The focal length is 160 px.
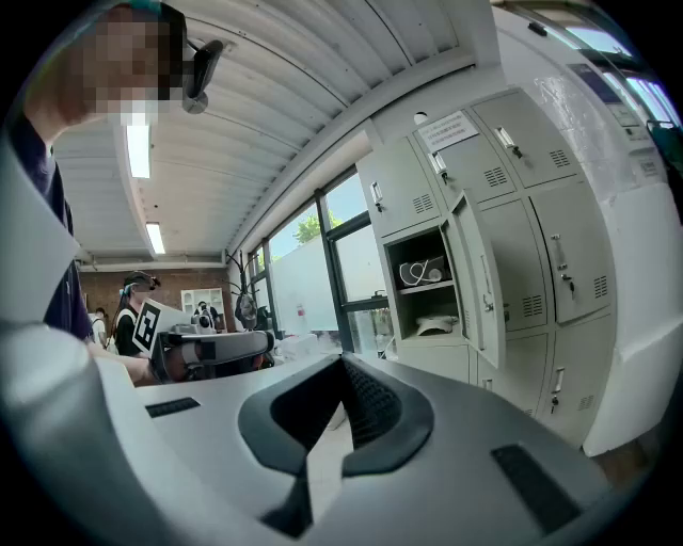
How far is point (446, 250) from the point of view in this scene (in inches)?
20.19

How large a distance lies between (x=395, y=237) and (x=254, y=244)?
133.55 inches

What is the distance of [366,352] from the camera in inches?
67.74

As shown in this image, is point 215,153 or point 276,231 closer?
point 215,153

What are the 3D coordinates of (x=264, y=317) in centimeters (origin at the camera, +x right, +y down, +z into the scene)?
(-109.0, 60.8, 206.5)

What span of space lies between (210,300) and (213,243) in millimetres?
1380

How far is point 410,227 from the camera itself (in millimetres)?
598

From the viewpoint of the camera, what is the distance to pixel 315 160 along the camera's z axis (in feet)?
5.21

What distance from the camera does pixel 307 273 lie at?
217.3cm

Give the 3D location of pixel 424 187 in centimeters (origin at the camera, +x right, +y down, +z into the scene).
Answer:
(31.8, -33.8, 54.9)

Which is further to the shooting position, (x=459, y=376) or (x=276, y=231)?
(x=276, y=231)

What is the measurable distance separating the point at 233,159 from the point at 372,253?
1.98m

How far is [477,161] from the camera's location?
1.337 feet

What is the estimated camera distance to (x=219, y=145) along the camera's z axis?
121.3 centimetres

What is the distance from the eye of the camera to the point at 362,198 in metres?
1.65

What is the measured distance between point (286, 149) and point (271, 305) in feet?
8.16

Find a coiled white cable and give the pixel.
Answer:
(419,271)
